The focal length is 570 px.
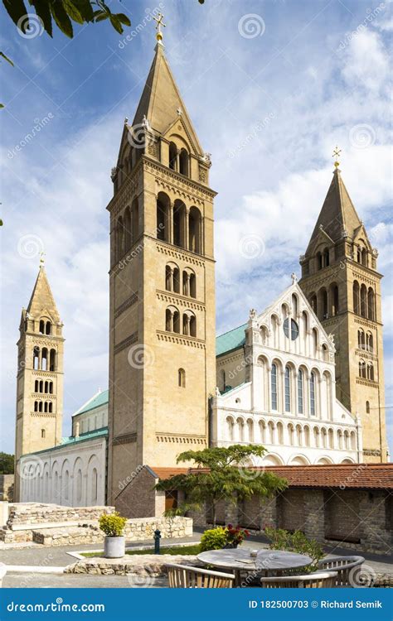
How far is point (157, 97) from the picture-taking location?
42.2 m

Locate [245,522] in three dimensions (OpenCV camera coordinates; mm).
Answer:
(2235, 9762, 26375)

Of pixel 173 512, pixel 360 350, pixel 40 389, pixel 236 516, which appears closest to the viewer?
pixel 173 512

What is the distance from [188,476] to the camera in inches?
906

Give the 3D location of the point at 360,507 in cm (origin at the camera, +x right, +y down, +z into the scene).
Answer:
(595, 716, 2081)

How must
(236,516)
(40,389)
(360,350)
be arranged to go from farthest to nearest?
(40,389) → (360,350) → (236,516)

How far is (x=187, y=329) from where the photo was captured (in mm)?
38812

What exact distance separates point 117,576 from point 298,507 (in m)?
10.5

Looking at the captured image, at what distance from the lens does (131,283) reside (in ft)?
128

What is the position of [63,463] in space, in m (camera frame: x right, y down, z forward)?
(-11.68, 13.42, 50.22)

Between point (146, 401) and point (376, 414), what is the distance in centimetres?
2506

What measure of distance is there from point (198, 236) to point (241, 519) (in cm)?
2131

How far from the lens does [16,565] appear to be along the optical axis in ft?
55.2

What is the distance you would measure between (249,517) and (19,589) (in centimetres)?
1951

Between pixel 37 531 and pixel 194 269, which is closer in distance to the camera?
pixel 37 531

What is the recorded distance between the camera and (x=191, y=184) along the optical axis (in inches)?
1630

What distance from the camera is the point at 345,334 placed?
1955 inches

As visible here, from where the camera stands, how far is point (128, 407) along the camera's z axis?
36688 millimetres

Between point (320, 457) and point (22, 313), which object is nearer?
point (320, 457)

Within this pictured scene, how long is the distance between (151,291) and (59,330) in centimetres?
4561

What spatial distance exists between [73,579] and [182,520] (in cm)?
1170

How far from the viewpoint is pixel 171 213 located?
39.9m
